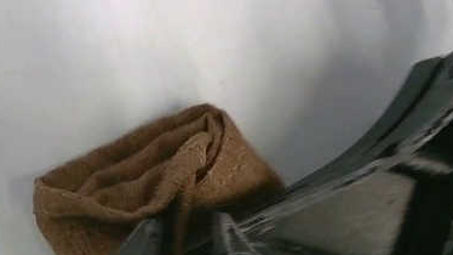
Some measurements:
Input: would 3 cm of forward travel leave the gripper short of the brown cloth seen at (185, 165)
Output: no
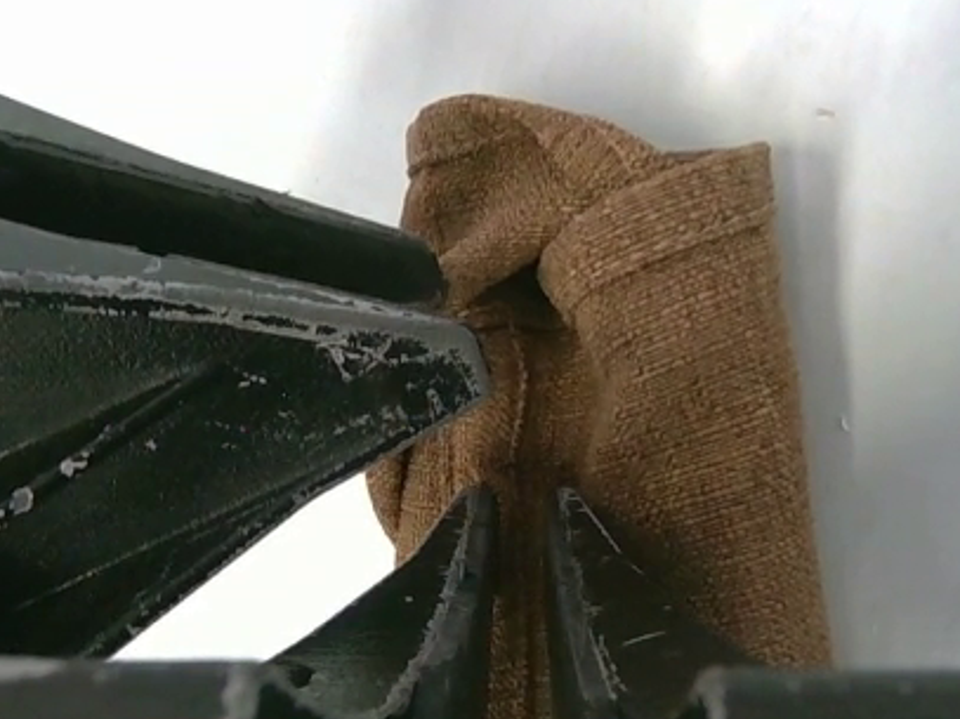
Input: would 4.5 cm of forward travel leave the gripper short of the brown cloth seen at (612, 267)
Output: no
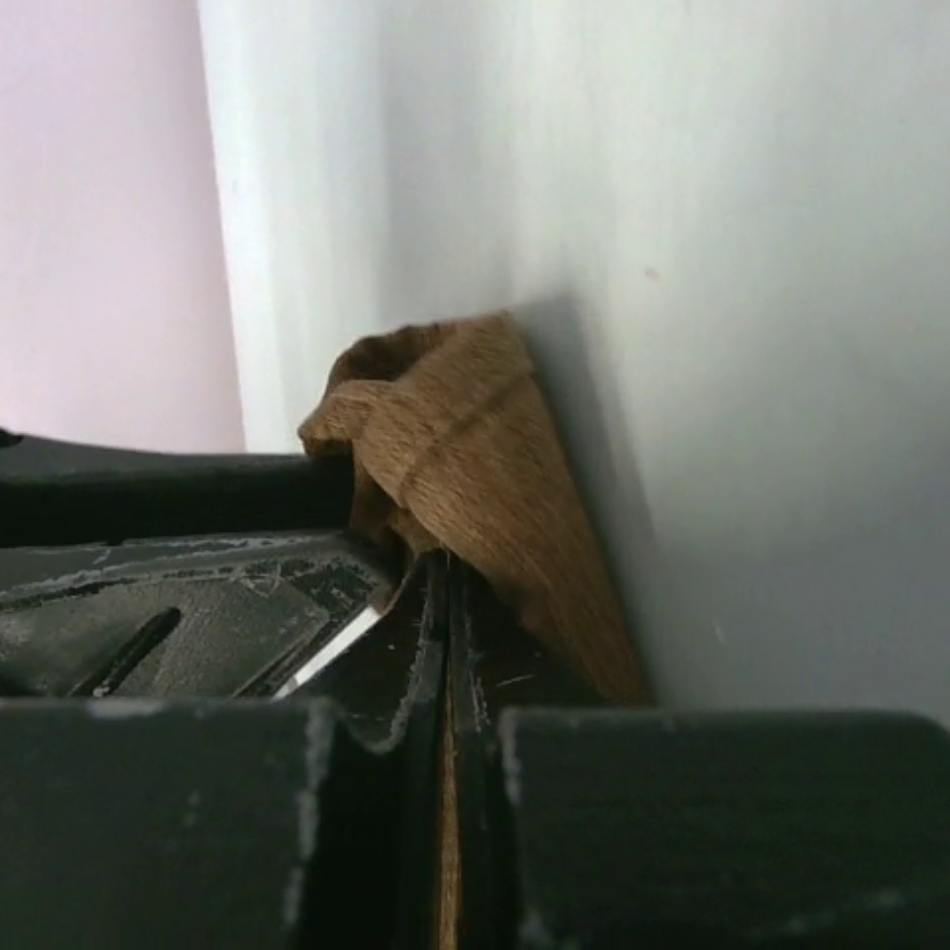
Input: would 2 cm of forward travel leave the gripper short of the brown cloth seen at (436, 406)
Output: no
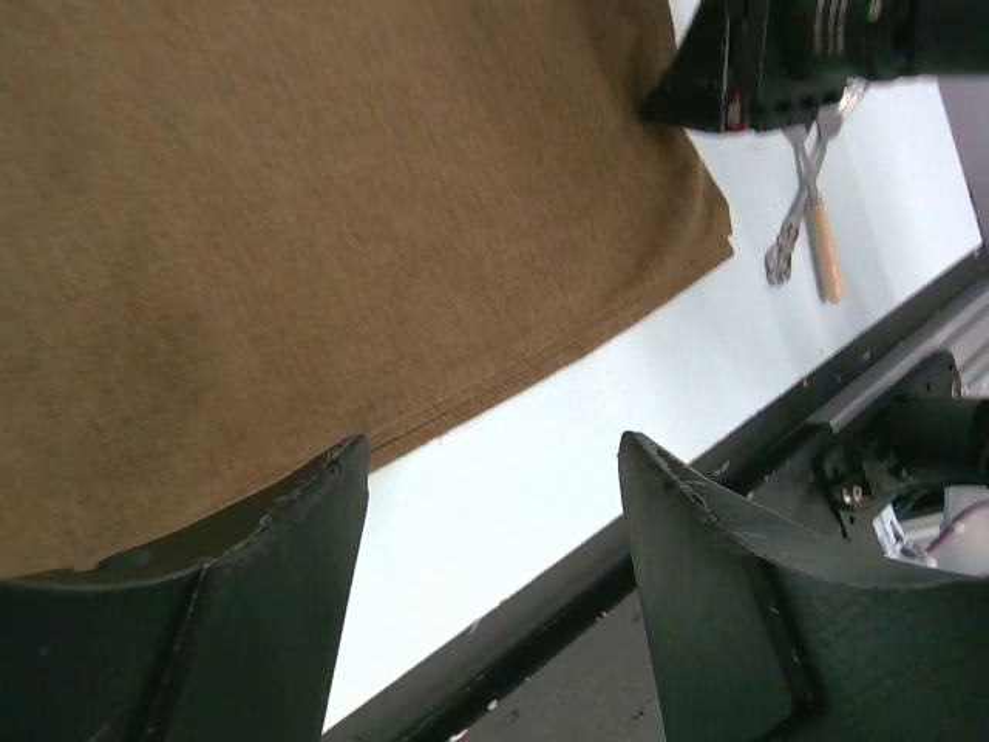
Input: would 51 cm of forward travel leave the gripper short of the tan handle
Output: no
